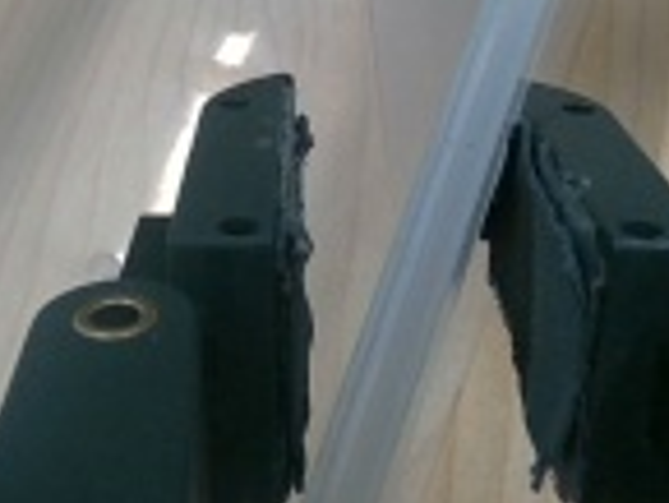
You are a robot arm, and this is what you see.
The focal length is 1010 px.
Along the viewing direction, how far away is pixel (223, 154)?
Approximately 9.7 centimeters.
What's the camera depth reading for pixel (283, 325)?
Approximately 8.5 centimeters.
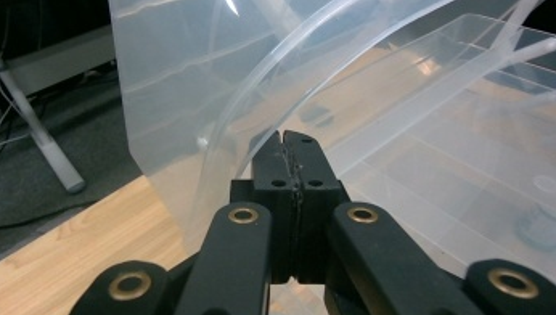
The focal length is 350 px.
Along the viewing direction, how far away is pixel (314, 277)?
Approximately 9.0 centimeters.
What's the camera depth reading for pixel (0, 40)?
Approximately 138.8 centimeters.
